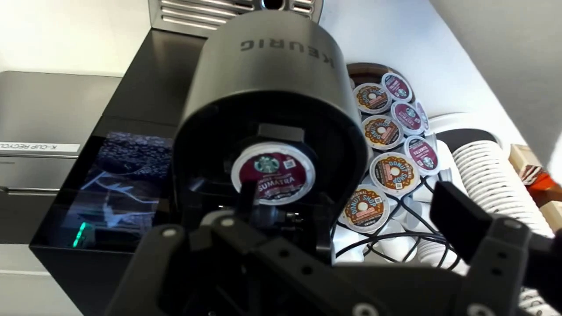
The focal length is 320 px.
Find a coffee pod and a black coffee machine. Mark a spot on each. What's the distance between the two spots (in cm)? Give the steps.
Coffee pod: at (281, 171), depth ≈ 19.0 cm
Black coffee machine: at (272, 57), depth ≈ 17.6 cm
Gap in the image plane ≈ 6.3 cm
Depth gap = 19.0 − 17.6 = 1.4 cm
Distance = √(gap in the image plane² + depth gap²) = √(6.3² + 1.4²) = 6.5 cm
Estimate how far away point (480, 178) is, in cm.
54.0
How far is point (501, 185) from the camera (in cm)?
52.1
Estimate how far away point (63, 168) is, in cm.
35.9
